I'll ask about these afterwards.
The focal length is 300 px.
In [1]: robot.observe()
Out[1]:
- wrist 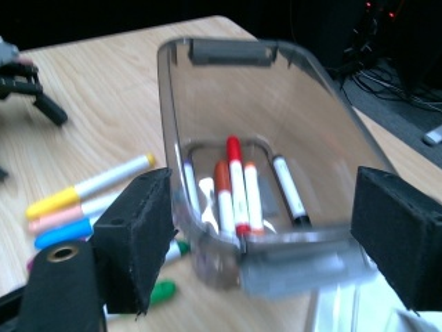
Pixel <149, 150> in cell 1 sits 37.4 cm from the camera.
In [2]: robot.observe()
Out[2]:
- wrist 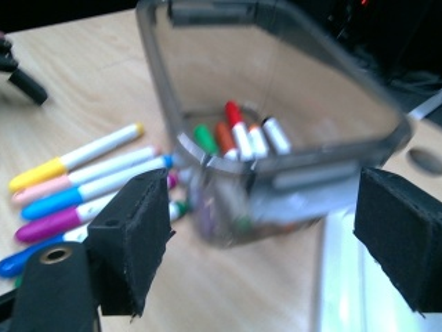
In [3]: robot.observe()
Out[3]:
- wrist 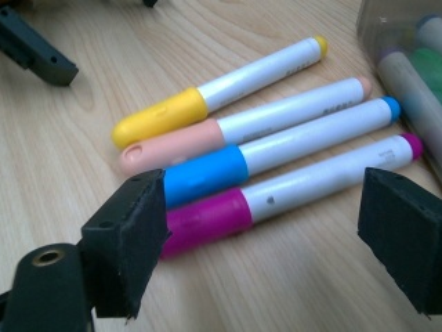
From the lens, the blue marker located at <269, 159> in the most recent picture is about 13.1 cm away.
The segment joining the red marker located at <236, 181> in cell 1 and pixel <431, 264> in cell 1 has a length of 26.3 cm.
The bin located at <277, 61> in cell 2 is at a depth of 34.8 cm.
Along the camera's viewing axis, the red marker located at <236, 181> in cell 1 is 32.6 cm out.
